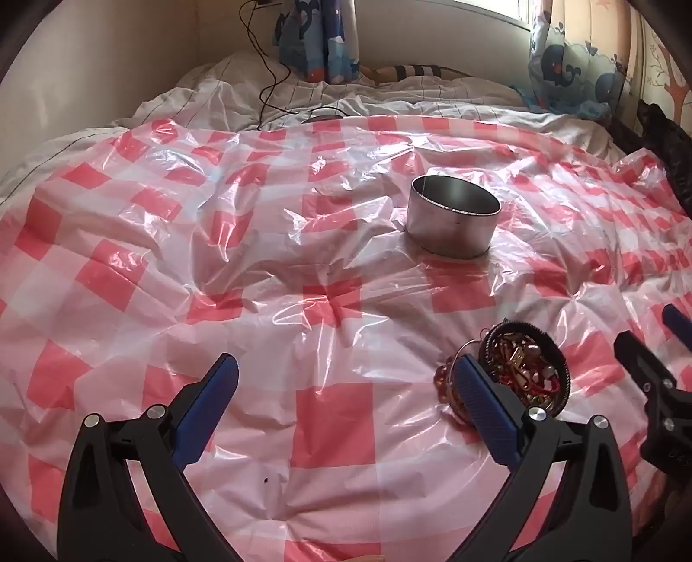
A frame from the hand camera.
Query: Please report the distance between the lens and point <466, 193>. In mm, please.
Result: 277
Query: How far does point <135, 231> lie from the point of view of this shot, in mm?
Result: 193
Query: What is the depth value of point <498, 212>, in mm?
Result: 219
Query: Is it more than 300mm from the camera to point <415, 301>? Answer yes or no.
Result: no
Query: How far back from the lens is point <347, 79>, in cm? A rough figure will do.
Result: 69
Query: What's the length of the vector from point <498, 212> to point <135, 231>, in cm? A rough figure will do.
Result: 35
